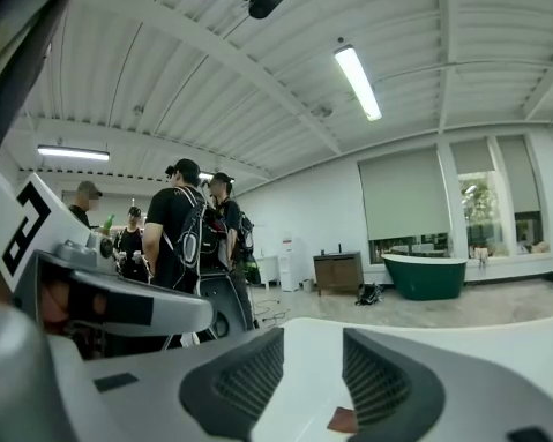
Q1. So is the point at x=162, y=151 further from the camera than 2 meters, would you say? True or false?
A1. True.

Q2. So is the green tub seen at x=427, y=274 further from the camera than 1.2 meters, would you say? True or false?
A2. True.

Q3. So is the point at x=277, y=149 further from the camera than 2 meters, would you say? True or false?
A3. True.

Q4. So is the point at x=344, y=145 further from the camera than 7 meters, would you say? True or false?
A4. False.

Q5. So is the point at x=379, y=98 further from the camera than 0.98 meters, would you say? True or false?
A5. True.

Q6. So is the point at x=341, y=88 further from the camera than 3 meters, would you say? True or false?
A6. False.

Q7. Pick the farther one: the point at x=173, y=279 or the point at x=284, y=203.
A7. The point at x=284, y=203, I'd say.

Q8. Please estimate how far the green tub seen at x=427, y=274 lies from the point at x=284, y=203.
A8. The distance is about 3.34 meters.

